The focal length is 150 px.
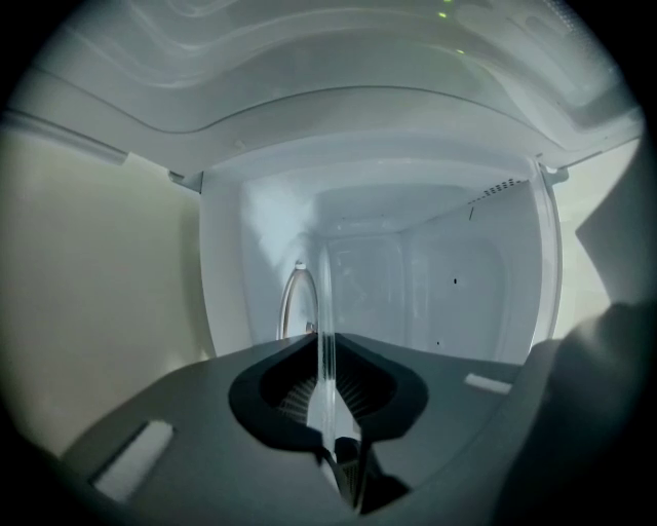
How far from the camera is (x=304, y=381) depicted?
84 mm

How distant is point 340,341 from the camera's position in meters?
0.088

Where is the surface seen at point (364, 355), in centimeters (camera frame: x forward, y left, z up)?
(6.8, -1.8, -4.7)

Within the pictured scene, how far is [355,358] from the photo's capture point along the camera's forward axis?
7.3 cm

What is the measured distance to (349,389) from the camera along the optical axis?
7.9 cm

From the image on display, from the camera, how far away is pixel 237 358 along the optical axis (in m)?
0.063

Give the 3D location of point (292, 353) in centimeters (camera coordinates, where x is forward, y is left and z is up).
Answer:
(7.2, 1.8, -4.9)

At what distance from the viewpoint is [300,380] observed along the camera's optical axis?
79 millimetres

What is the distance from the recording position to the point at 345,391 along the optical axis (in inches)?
3.29

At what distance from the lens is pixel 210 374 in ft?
0.158

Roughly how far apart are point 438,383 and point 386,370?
0.85 inches

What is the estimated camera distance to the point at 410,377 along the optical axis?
47 mm

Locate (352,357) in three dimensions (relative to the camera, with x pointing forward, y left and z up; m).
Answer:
(0.076, -0.014, -0.053)
